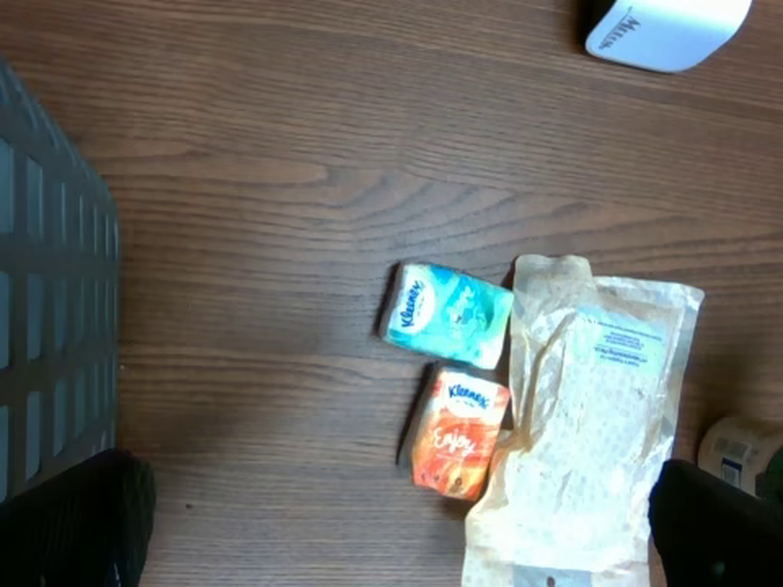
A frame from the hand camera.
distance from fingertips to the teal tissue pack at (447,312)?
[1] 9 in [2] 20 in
[1] 9 in
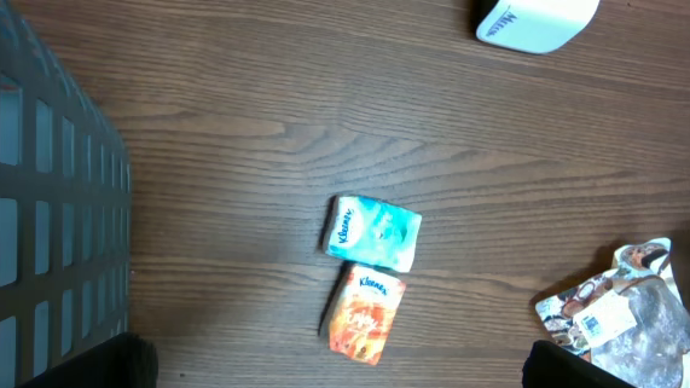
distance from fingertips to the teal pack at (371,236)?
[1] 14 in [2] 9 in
[2] 9 in
